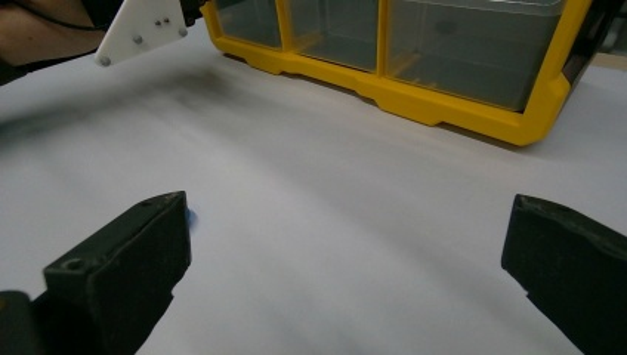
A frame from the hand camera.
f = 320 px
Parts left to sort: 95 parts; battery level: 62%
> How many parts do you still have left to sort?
95 parts
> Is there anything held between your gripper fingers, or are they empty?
My gripper fingers are apart with nothing held between them.
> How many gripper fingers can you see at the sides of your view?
Two
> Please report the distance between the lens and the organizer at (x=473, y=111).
23.5cm
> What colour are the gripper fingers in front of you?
Black
